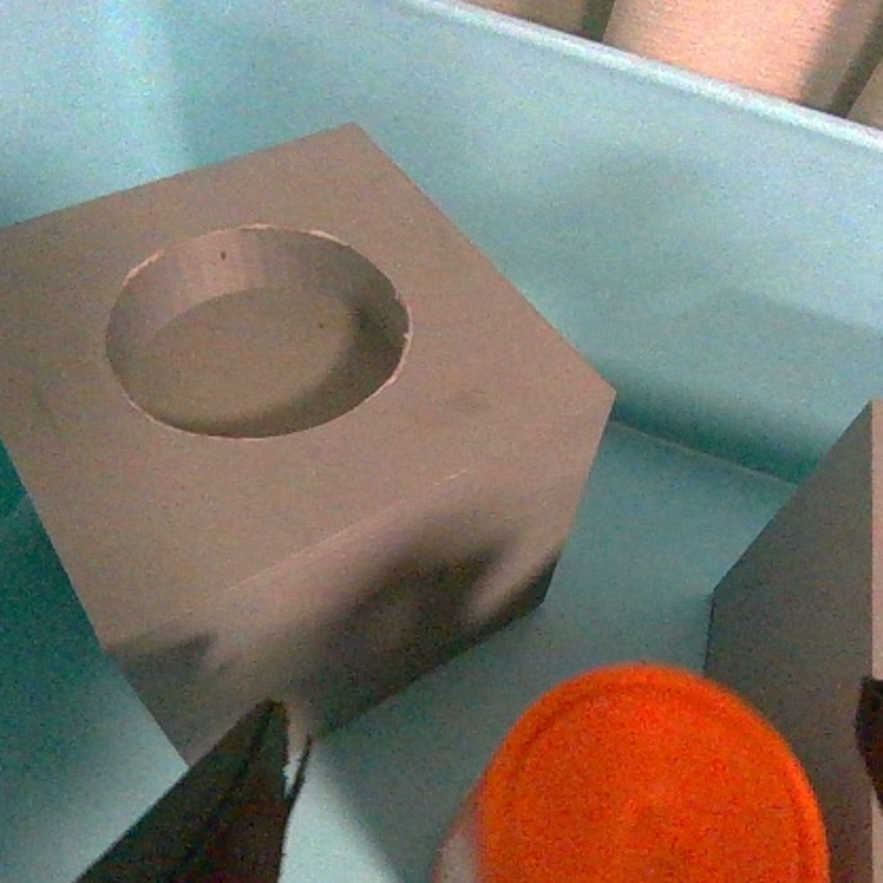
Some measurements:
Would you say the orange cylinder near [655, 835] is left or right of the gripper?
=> Right
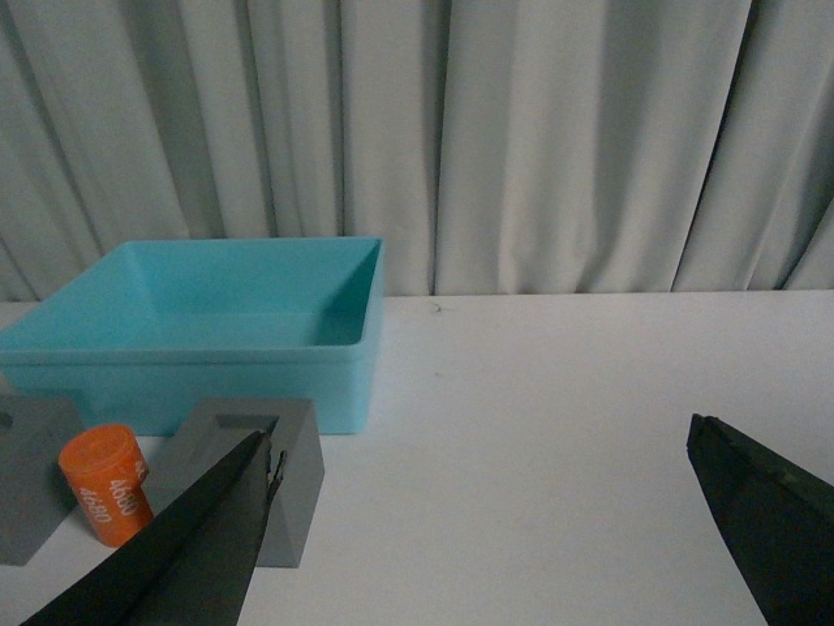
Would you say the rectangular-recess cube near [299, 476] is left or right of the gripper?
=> Left
